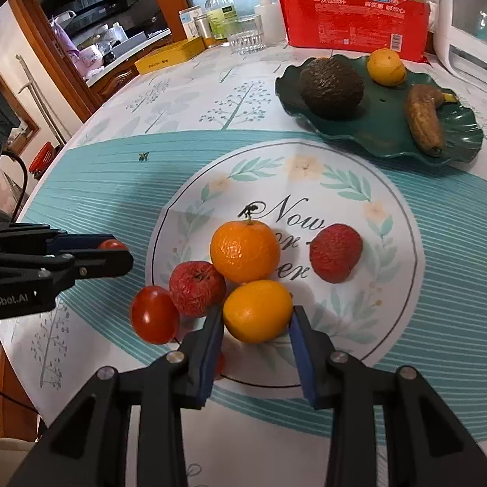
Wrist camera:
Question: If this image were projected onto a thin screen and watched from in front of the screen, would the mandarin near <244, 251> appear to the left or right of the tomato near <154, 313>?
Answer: right

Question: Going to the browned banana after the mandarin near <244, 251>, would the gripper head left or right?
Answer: right

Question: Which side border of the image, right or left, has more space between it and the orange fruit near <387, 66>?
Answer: left

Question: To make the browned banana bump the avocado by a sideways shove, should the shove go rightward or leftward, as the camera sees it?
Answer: leftward

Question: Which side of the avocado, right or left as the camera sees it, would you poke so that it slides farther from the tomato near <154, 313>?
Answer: left

